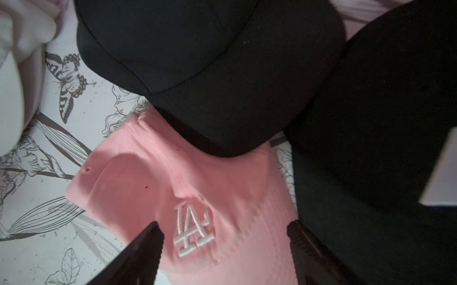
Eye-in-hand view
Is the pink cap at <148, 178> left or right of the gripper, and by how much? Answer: 7.1 centimeters left
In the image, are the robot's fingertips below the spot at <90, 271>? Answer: no
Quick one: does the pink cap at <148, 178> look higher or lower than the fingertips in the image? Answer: higher
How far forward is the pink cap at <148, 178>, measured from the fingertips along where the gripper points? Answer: around 5.4 centimeters
